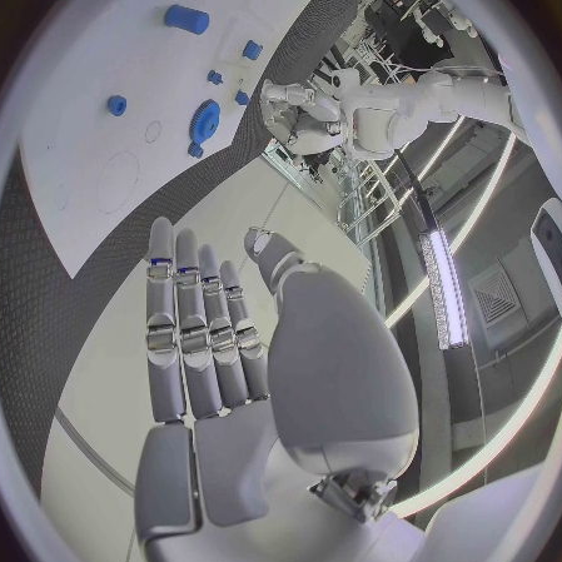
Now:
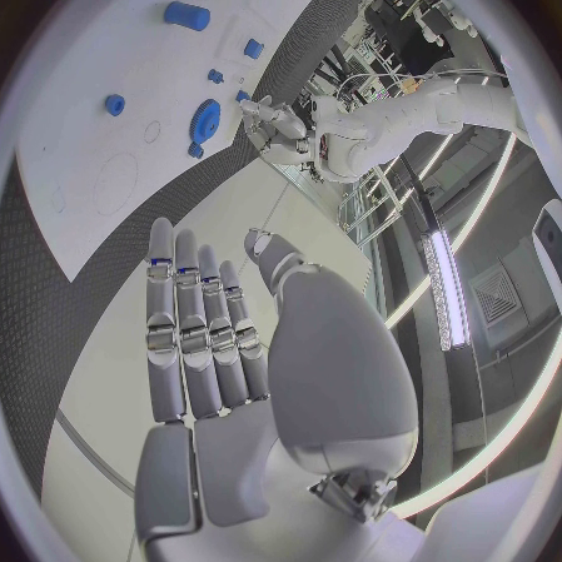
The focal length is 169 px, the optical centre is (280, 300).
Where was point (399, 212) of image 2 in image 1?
[398, 211]
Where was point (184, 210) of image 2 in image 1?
[184, 209]
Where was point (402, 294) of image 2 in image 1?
[401, 294]
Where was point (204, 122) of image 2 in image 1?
[204, 122]
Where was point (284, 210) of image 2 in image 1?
[284, 210]
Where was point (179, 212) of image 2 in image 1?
[179, 211]
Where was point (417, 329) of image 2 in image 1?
[416, 329]
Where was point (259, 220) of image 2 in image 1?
[259, 219]
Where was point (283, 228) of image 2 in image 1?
[283, 227]
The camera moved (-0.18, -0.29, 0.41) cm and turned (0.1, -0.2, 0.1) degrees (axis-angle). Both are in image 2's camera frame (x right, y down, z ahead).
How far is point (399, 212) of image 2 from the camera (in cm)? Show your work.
Same point in image 1: (398, 211)
Lens distortion: too large to triangulate
Estimated depth ≈ 117.6 cm
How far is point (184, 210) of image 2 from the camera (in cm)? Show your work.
Same point in image 1: (184, 209)
Lens distortion: too large to triangulate
Estimated depth ≈ 35.7 cm
